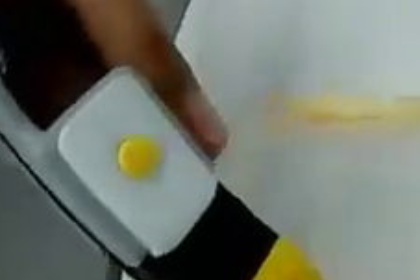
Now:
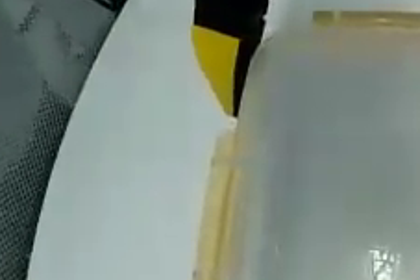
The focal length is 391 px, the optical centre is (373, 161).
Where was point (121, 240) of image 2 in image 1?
[230, 80]
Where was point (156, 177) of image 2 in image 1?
[261, 30]
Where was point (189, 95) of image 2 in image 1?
out of view
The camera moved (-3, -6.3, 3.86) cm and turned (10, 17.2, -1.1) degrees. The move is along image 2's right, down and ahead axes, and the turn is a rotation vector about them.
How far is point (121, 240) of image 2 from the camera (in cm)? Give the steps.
Match in image 1: (230, 80)
Lens distortion: too large to triangulate
Estimated depth ≈ 18.9 cm
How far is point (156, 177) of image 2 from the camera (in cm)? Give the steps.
Match in image 1: (261, 30)
Lens distortion: too large to triangulate
Estimated depth ≈ 20.7 cm
